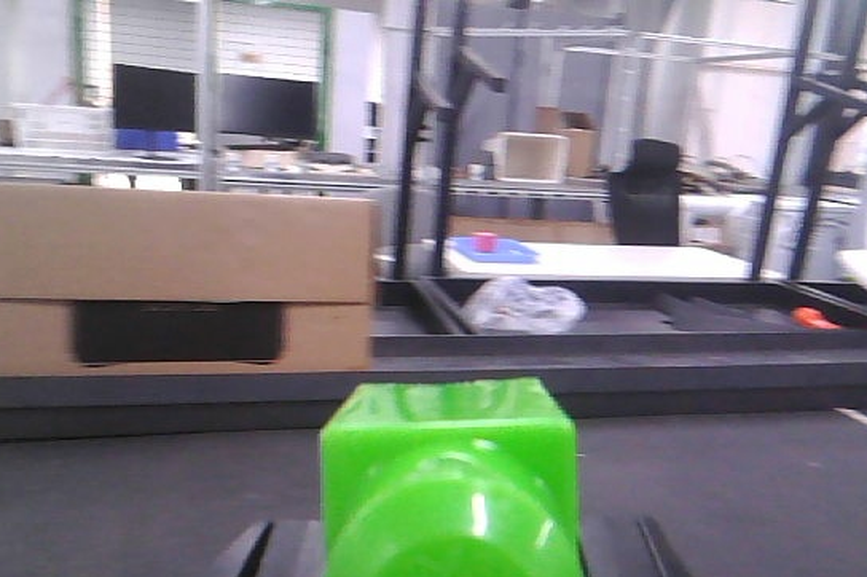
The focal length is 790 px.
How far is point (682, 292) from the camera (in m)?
2.15
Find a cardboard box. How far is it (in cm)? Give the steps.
Position in the image: (164, 279)
Edges: (164, 192), (164, 373)
Span in pixels = 373 - 192 = 181 px
Real span: about 21.0 cm
Depth = focal length * real span / span in pixels = 790 * 21.0 / 181 = 91.7 cm
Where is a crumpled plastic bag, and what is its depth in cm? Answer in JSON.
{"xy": [507, 305], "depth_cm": 179.0}
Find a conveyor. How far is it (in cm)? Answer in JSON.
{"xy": [110, 510], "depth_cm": 76.6}
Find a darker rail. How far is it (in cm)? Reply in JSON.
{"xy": [666, 381], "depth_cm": 107.7}
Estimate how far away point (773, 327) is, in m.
1.84
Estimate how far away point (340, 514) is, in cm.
9.2
